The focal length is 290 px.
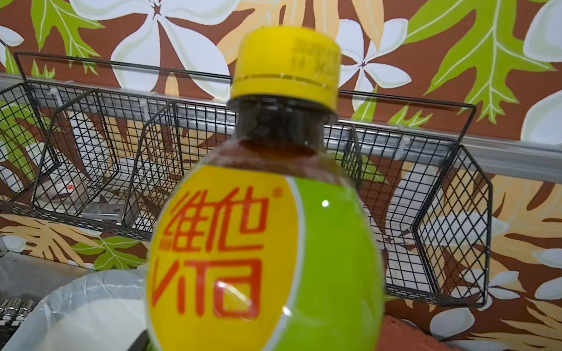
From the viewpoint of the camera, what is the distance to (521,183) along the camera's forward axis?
1.327 feet

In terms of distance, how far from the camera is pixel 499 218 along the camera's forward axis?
0.435 meters

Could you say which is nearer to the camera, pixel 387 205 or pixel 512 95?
pixel 512 95

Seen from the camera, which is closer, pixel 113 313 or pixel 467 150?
pixel 113 313

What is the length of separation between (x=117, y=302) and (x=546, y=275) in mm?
588

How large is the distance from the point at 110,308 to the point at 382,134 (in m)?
0.337

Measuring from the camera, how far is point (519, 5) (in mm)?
306

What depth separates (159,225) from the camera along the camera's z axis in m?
0.069

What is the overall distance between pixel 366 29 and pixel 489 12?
0.110 m

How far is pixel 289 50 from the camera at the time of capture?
2.90 inches

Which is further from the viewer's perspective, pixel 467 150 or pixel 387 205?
pixel 387 205

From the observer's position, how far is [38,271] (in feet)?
1.878

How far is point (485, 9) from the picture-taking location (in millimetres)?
309

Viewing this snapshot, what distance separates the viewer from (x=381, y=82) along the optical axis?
0.351m

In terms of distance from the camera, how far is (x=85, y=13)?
33.5 cm

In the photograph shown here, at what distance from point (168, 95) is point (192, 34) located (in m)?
0.082

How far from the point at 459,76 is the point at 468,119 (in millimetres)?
52

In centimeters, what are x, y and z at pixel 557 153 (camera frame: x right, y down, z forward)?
(29.8, -2.2, 35.8)

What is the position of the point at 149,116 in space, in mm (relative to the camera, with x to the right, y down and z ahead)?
(-175, -73, 364)

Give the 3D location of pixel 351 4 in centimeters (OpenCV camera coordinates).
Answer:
(7.0, -16.5, 31.3)

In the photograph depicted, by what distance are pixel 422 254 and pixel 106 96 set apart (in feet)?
1.474

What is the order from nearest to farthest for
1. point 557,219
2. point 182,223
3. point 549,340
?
1. point 182,223
2. point 557,219
3. point 549,340

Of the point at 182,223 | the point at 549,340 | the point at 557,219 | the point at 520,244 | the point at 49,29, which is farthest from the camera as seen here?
the point at 549,340
